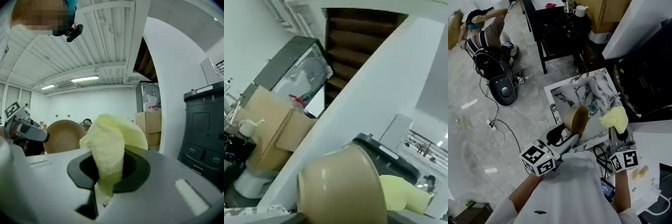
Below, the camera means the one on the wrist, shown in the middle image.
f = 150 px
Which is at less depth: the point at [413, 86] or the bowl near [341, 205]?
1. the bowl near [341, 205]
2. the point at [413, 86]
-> 1
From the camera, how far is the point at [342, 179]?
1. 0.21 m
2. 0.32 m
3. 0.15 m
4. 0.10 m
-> 4
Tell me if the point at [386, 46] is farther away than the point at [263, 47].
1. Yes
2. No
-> 2
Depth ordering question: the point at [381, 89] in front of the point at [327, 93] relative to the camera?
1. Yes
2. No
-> 1
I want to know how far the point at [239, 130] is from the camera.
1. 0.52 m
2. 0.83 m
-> 2
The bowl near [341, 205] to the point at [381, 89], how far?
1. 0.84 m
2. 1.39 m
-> 2
